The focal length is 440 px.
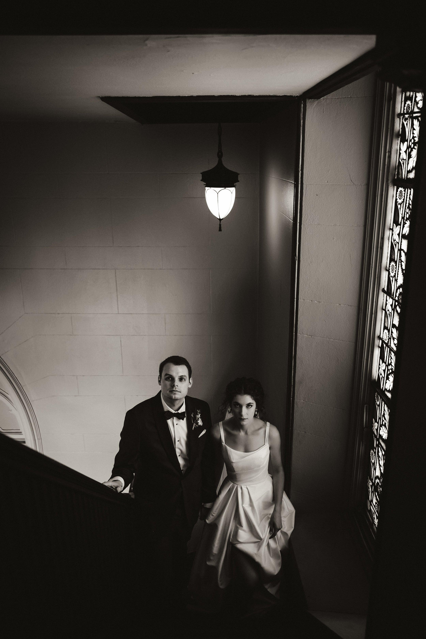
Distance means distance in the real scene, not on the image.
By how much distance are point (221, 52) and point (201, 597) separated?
296 centimetres

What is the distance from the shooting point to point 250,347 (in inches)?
179

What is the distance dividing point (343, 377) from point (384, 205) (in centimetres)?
110

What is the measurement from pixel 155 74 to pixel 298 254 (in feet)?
4.28

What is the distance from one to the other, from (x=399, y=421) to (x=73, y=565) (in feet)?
3.85

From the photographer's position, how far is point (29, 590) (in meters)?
1.18

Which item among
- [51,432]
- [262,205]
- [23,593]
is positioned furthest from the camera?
[51,432]

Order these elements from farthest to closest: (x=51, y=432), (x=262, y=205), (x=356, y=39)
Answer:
(x=51, y=432) → (x=262, y=205) → (x=356, y=39)

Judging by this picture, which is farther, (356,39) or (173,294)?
(173,294)

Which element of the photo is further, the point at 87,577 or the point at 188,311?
the point at 188,311

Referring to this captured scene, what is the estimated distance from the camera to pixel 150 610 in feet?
8.70

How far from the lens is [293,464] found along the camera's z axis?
10.3ft

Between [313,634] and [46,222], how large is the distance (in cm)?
390

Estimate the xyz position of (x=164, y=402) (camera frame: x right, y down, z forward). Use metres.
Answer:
(-0.31, 0.53, 2.82)

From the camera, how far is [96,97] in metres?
2.74

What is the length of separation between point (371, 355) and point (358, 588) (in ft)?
4.45

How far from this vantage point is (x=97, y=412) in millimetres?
4699

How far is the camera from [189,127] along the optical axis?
3.99m

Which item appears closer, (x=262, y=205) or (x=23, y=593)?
(x=23, y=593)

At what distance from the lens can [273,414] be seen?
3932 millimetres

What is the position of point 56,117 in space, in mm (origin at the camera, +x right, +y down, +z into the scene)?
(-1332, -1721, 3740)

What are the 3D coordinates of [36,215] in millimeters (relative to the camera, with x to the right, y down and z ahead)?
(-1707, -999, 4234)

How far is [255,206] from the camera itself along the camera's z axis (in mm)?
4188
